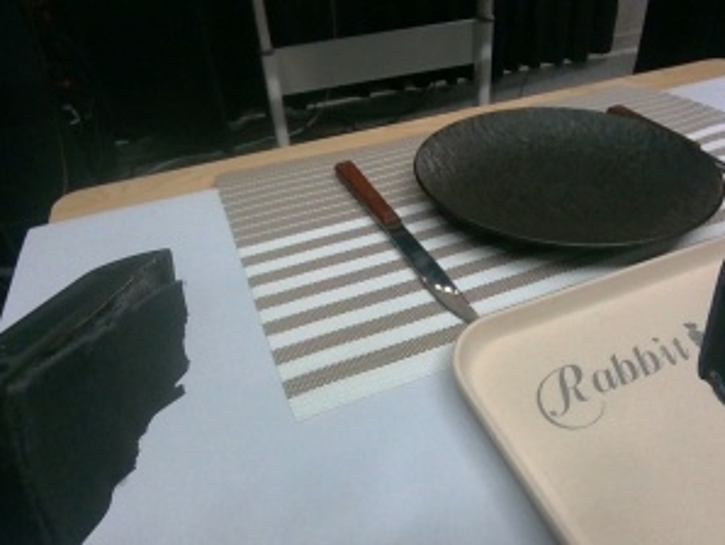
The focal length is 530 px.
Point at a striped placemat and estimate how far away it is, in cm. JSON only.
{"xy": [361, 332], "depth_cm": 28.0}
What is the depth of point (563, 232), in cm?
32.3
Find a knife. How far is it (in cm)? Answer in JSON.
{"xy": [431, 276], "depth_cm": 31.2}
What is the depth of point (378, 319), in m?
0.29
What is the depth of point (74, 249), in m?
0.36
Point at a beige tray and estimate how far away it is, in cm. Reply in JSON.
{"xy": [643, 465], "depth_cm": 20.8}
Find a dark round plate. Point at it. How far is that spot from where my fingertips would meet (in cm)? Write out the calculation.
Where the fingertips would meet: at (440, 284), depth ≈ 11.2 cm
Dark round plate: at (553, 176), depth ≈ 39.0 cm
Forward = object depth - fingertip depth = 39.0 - 11.2 = 27.8 cm
Right of the fingertips ≈ 11.1 cm
Down from the fingertips ≈ -6.3 cm
Distance = sqrt(forward^2 + right^2 + down^2) = sqrt(27.8^2 + 11.1^2 + (-6.3)^2) = 30.6 cm
